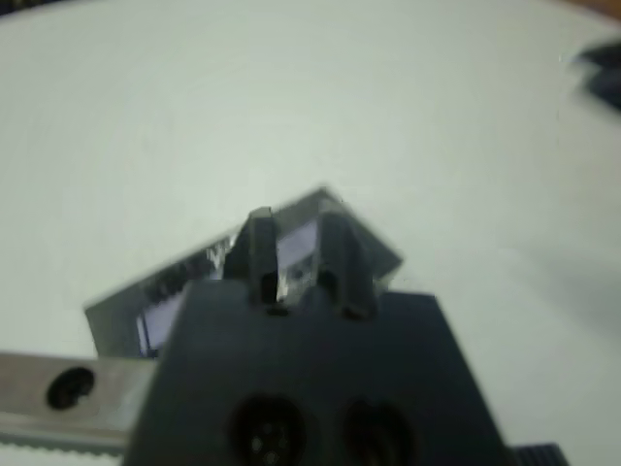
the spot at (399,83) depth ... 0.286m
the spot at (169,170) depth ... 0.193m
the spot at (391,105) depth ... 0.259m
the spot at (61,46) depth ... 0.319m
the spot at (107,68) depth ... 0.285m
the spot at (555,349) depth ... 0.128m
